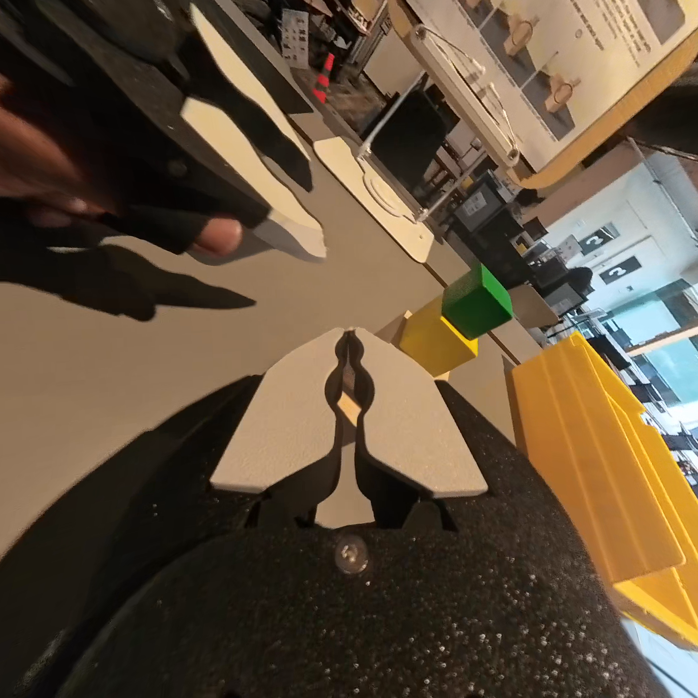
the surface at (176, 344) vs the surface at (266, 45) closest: the surface at (176, 344)
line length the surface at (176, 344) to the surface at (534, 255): 396.7 cm
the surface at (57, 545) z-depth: 10.5 cm
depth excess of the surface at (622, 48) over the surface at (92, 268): 19.4 cm
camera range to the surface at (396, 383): 9.1 cm
